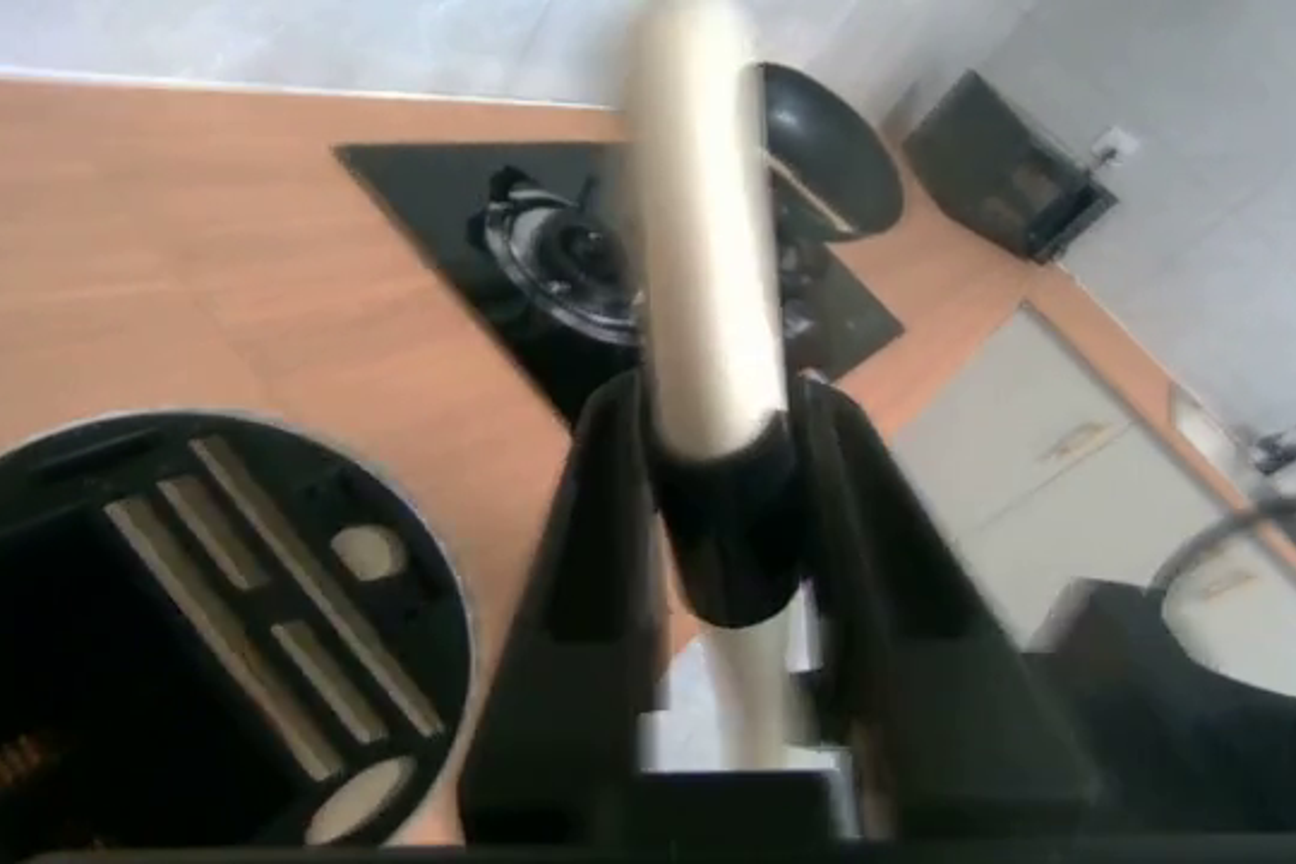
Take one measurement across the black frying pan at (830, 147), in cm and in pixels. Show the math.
Actual size ≈ 15.4 cm
Opposite edges: (771, 157), (880, 140)
Size in the image = √((880 − 771)² + (157 − 140)²) = 110 px
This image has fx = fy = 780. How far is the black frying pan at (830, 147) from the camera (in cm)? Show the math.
Distance = focal length × actual size / size in the image = 780 × 15.4 / 110 = 109.2 cm
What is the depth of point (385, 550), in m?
0.239
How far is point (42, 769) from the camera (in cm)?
16.6
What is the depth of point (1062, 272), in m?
1.895
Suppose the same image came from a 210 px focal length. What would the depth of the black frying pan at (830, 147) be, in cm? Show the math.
Distance = focal length × actual size / size in the image = 210 × 15.4 / 110 = 29.4 cm
